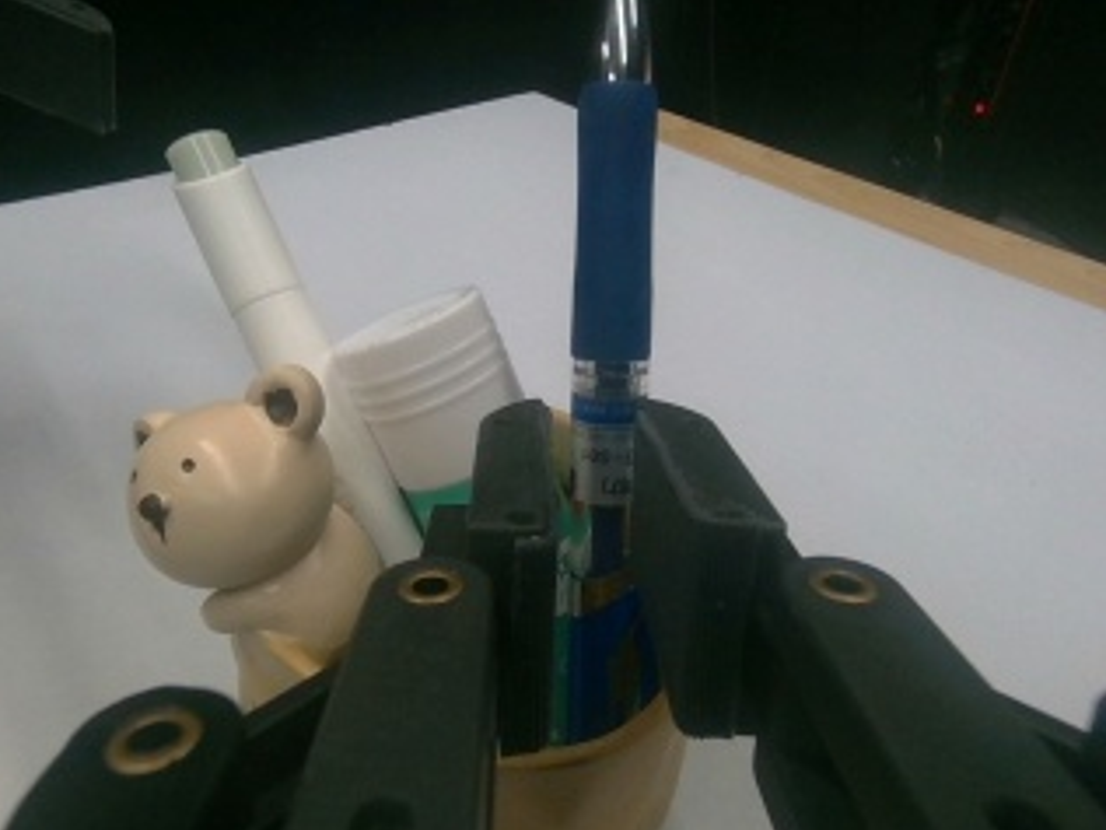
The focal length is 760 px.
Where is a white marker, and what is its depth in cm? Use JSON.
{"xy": [232, 222], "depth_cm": 11.9}
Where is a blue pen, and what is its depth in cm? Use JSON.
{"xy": [614, 667], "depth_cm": 9.5}
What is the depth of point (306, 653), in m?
0.102
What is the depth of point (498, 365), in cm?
12.1
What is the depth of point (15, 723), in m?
0.174
